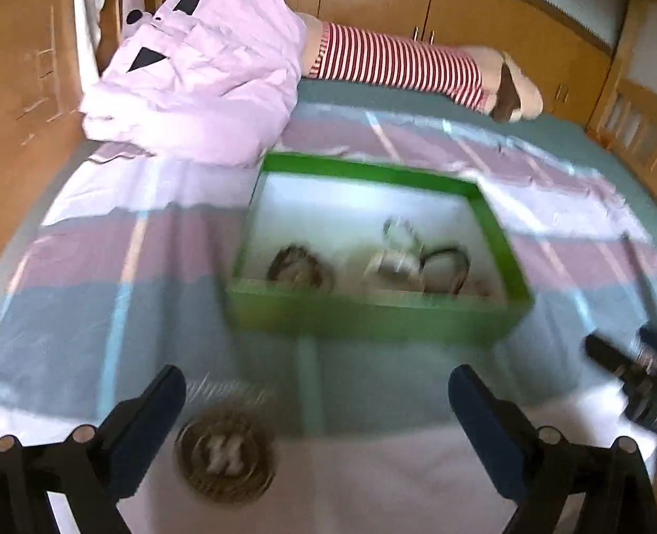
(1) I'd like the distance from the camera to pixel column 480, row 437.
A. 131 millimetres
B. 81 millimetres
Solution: B. 81 millimetres
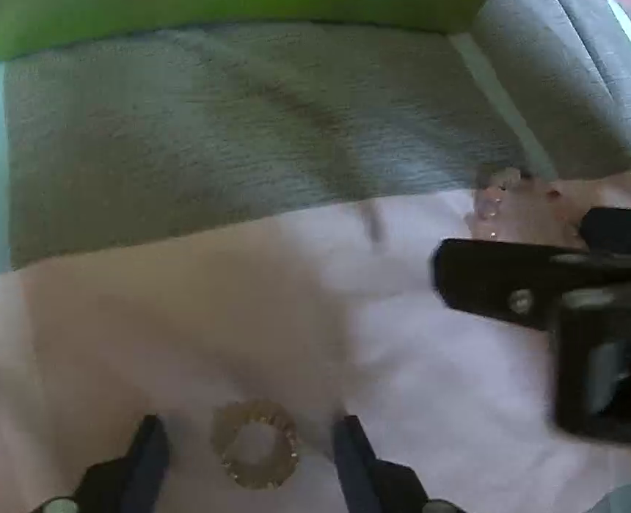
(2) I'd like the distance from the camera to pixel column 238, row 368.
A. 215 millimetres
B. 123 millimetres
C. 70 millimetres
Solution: B. 123 millimetres
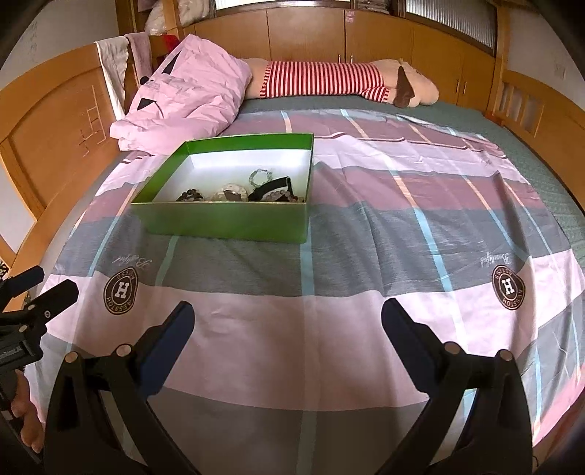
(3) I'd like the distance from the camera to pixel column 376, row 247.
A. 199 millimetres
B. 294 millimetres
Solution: B. 294 millimetres
